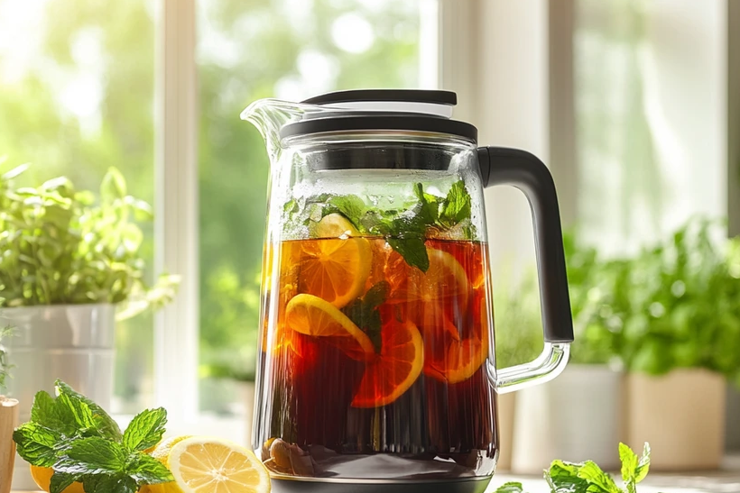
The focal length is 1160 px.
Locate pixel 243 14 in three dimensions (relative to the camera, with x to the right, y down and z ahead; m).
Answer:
(-0.25, -0.46, 2.29)

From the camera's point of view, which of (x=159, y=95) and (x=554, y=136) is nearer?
(x=159, y=95)

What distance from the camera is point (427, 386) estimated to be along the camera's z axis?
3.16ft

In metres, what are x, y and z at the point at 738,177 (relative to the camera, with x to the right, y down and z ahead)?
(0.69, -0.13, 2.22)

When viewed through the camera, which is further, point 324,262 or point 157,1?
point 157,1

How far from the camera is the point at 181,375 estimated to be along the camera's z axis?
1.64 metres

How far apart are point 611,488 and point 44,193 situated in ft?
2.19

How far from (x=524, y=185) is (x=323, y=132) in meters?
0.20

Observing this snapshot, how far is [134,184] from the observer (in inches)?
84.4

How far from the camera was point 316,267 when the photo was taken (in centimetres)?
97

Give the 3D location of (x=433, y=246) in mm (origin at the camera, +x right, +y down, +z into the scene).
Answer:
(54, 0, 982)

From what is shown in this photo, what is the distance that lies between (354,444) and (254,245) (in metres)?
1.07

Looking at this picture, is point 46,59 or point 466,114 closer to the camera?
point 466,114

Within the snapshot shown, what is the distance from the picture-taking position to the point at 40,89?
11.7ft

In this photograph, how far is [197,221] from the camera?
1671mm

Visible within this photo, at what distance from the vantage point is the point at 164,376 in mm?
1635

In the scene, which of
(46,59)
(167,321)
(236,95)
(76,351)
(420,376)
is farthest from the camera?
(46,59)

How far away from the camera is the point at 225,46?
8.95 feet

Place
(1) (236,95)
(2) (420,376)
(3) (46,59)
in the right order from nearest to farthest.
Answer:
(2) (420,376) → (1) (236,95) → (3) (46,59)

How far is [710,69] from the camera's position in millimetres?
2210

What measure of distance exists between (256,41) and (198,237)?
1008mm

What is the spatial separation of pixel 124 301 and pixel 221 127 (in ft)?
5.66

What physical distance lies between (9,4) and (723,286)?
2.01 m
